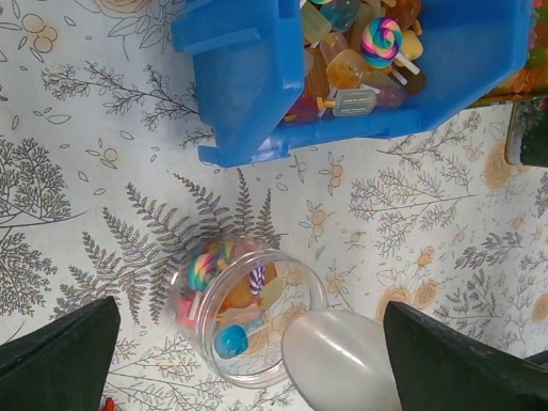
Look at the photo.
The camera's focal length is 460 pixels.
TCP lateral offset to the jar located at (243, 288):
4 mm to the left.
gripper lateral delta to the blue bin located at (237, 30):
5 mm to the left.
